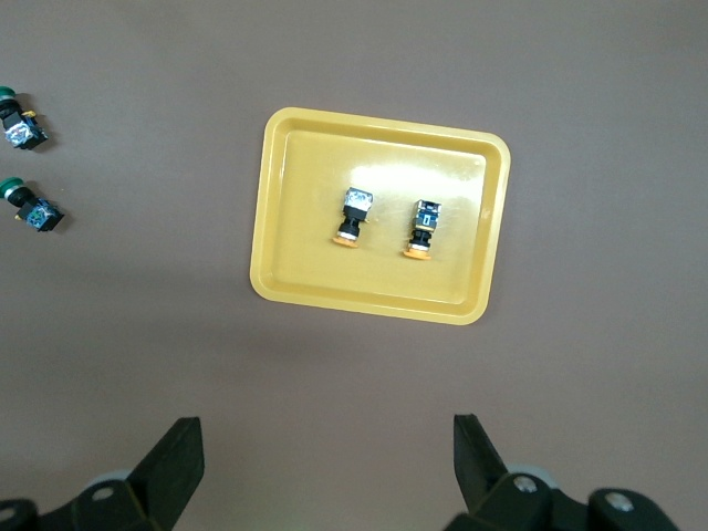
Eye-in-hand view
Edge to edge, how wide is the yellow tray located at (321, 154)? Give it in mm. 332 mm
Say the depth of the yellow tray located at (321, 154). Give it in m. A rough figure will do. 0.60 m
